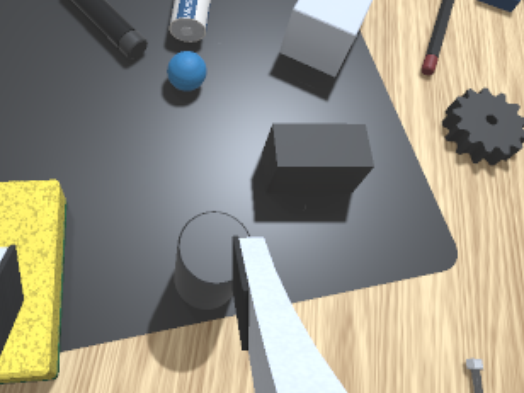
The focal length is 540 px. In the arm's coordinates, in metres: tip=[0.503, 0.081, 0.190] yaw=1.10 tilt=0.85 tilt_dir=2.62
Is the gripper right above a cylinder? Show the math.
Cylinder: pixel (206, 259)
Spot straight below the gripper: (145, 366)
Offset right in the image ≈ 0.030 m
Offset up in the image ≈ 0.039 m
Image right, in the arm's axes = (cos(yaw), sin(yaw)) = (cos(1.10), sin(1.10)) = (0.454, 0.891)
Image up, in the arm's axes = (-sin(yaw), cos(yaw)) = (-0.891, 0.454)
Move = offset right × image right + offset up × image up = 0.030 × (0.454, 0.891) + 0.039 × (-0.891, 0.454) = (-0.021, 0.044) m
Target = tip + move = (0.503, 0.081) + (-0.021, 0.044) = (0.482, 0.125) m
Distance to move = √((-0.021)² + 0.044²) = 0.049 m
Lined up (within 0.02 m)? 0.049 ≥ 0.02, so no
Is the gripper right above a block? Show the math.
Block: pixel (315, 159)
Spot straight below the gripper: (145, 366)
Offset right in the image ≈ 0.095 m
Offset up in the image ≈ 0.099 m
Image right, in the arm's axes = (cos(yaw), sin(yaw)) = (cos(1.10), sin(1.10)) = (0.454, 0.891)
Image up, in the arm's axes = (-sin(yaw), cos(yaw)) = (-0.891, 0.454)
Move = offset right × image right + offset up × image up = 0.095 × (0.454, 0.891) + 0.099 × (-0.891, 0.454) = (-0.045, 0.130) m
Target = tip + move = (0.503, 0.081) + (-0.045, 0.130) = (0.458, 0.211) m
Distance to move = √((-0.045)² + 0.130²) = 0.138 m
Lined up (within 0.02 m)? 0.138 ≥ 0.02, so no
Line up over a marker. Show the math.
Marker: pixel (99, 11)
Spot straight below the gripper: (145, 366)
Offset right in the image ≈ -0.033 m
Offset up in the image ≈ 0.224 m
Image right, in the arm's axes = (cos(yaw), sin(yaw)) = (cos(1.10), sin(1.10)) = (0.454, 0.891)
Image up, in the arm's axes = (-sin(yaw), cos(yaw)) = (-0.891, 0.454)
Move = offset right × image right + offset up × image up = -0.033 × (0.454, 0.891) + 0.224 × (-0.891, 0.454) = (-0.215, 0.072) m
Target = tip + move = (0.503, 0.081) + (-0.215, 0.072) = (0.288, 0.153) m
Distance to move = √((-0.215)² + 0.072²) = 0.227 m
Lined up before moving (within 0.02 m)? 0.227 ≥ 0.02, so no
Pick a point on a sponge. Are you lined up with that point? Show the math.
Sponge: pixel (39, 256)
Spot straight below the gripper: (145, 366)
Offset right in the image ≈ -0.053 m
Offset up in the image ≈ 0.049 m
Image right, in the arm's axes = (cos(yaw), sin(yaw)) = (cos(1.10), sin(1.10)) = (0.454, 0.891)
Image up, in the arm's axes = (-sin(yaw), cos(yaw)) = (-0.891, 0.454)
Move = offset right × image right + offset up × image up = -0.053 × (0.454, 0.891) + 0.049 × (-0.891, 0.454) = (-0.068, -0.025) m
Target = tip + move = (0.503, 0.081) + (-0.068, -0.025) = (0.435, 0.056) m
Distance to move = √((-0.068)² + (-0.025)²) = 0.072 m
Lined up (within 0.02 m)? 0.072 ≥ 0.02, so no
